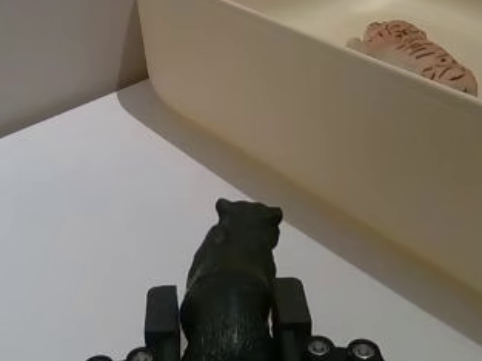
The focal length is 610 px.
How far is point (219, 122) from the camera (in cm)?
28.6
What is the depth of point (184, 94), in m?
0.30
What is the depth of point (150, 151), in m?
0.30
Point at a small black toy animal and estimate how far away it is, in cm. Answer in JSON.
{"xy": [228, 313], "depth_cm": 15.8}
